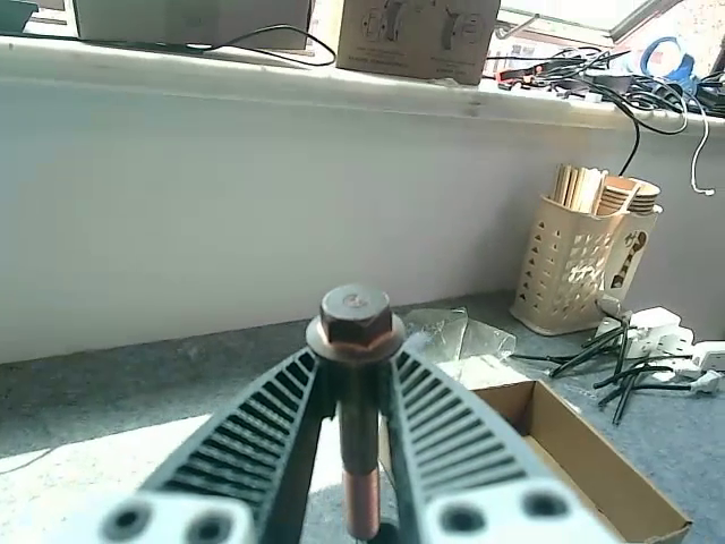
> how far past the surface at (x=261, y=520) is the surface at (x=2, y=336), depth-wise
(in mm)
357
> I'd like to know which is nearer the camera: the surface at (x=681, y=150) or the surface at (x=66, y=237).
surface at (x=66, y=237)
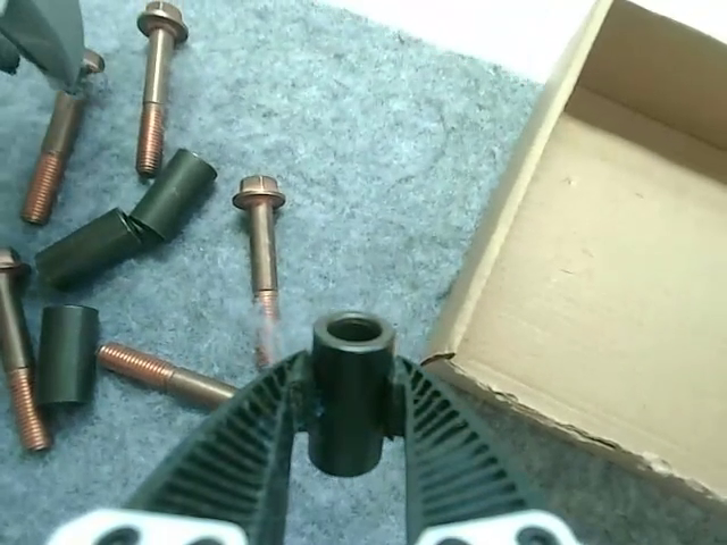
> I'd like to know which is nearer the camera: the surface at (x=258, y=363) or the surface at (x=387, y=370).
surface at (x=387, y=370)
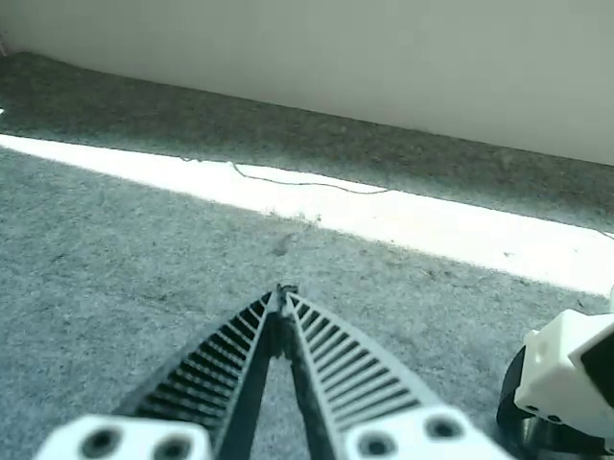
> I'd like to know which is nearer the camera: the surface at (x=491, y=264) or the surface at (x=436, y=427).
surface at (x=436, y=427)
